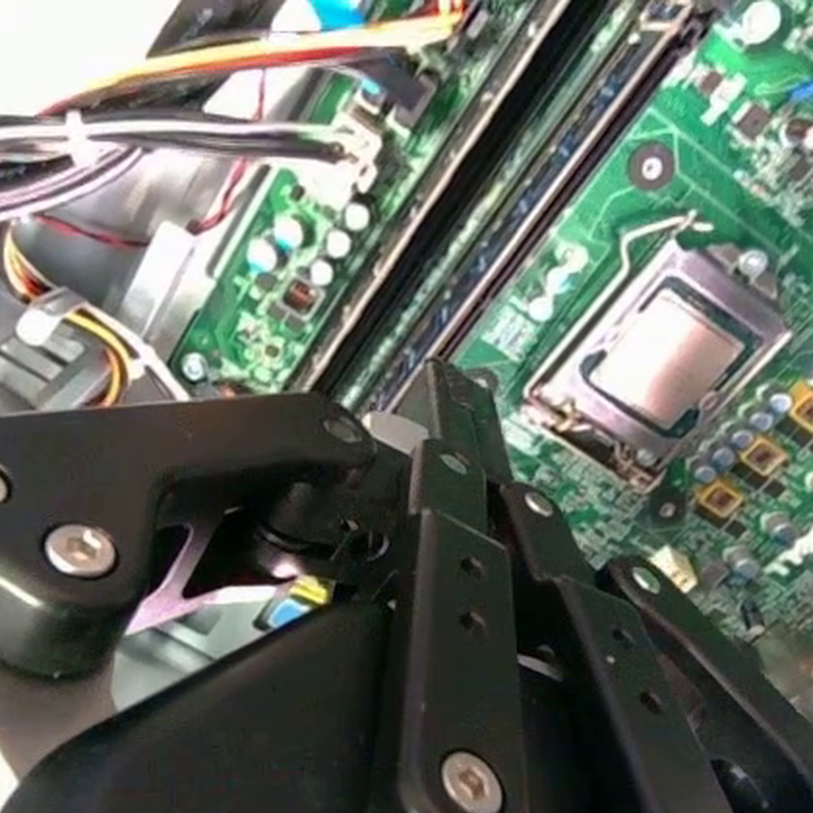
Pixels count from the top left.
Does the CPU socket fit in 85 mm of space side to side? -> Yes.
Give the depth of the CPU socket relative to the camera. Use mm. Roughly is fine. -> ~216 mm.
